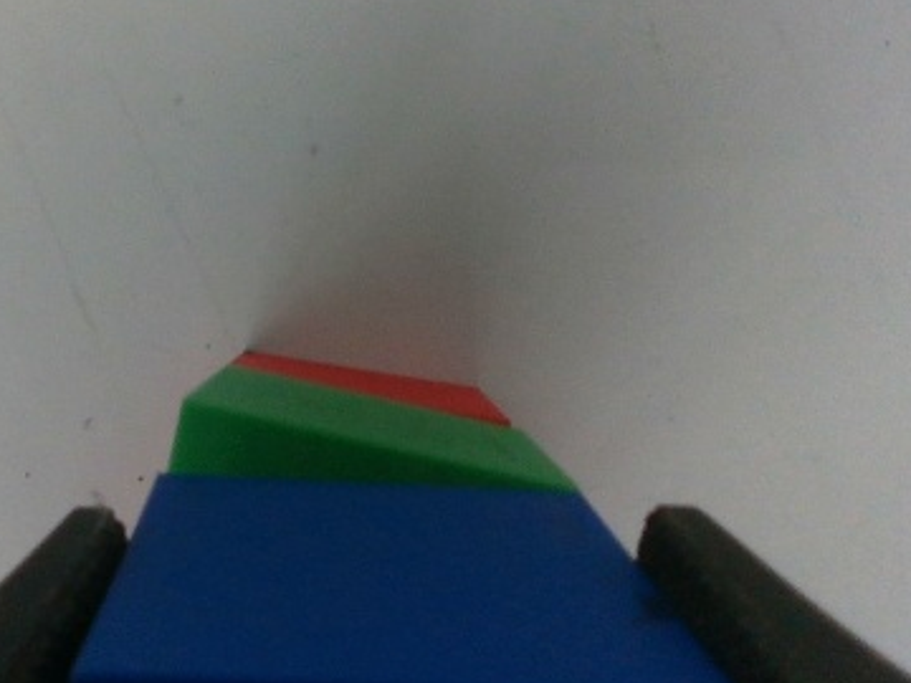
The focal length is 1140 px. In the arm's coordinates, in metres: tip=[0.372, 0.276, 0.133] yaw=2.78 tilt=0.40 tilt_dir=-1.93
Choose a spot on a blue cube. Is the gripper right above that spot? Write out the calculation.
Blue cube: at (403, 623)
Where the gripper would land: (362, 617)
Offset right in the image ≈ 0.003 m
Offset up in the image ≈ 0.003 m
Image right, in the arm's axes = (cos(yaw), sin(yaw)) = (cos(2.78), sin(2.78)) = (-0.935, 0.354)
Image up, in the arm's axes = (-sin(yaw), cos(yaw)) = (-0.354, -0.935)
Move = offset right × image right + offset up × image up = 0.003 × (-0.935, 0.354) + 0.003 × (-0.354, -0.935) = (-0.004, -0.002) m
Target = tip + move = (0.372, 0.276) + (-0.004, -0.002) = (0.368, 0.274) m
Distance to move = √((-0.004)² + (-0.002)²) = 0.004 m
Lined up (within 0.02 m)? 0.004 < 0.02, so yes
